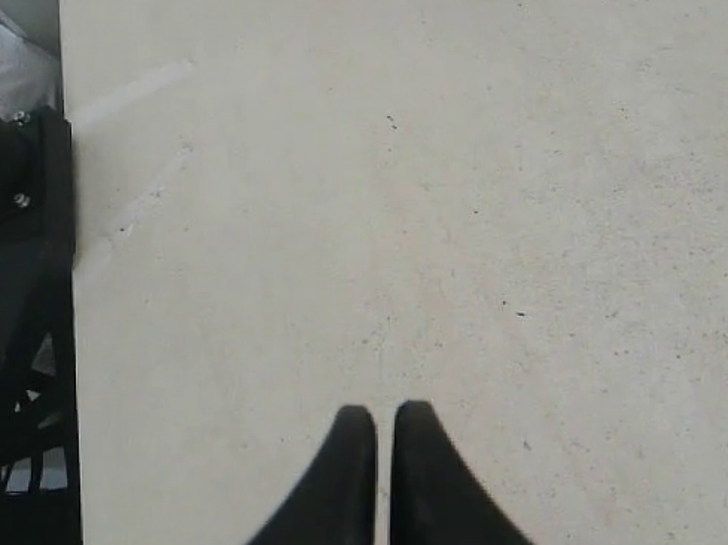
Prompt: Taking 40 inches as the threshold, is the point at (198, 416) beyond it from the camera? Answer yes or no.
Response: no

Prompt: ok so the point at (648, 352) and the point at (124, 510), which one is further away from the camera in this shot
Response: The point at (124, 510).

Prompt: what is distance of the point at (179, 261) to the camera
Response: About 17.1 inches from the camera.

Prompt: What is the distance between the camera and the point at (201, 325)?
Response: It's roughly 16.1 inches from the lens.

Prompt: I want to know how far the point at (545, 131) is from the camera.
Response: 15.1 inches or so.

Prompt: What's the depth to the point at (130, 355)?
Response: Approximately 16.5 inches.

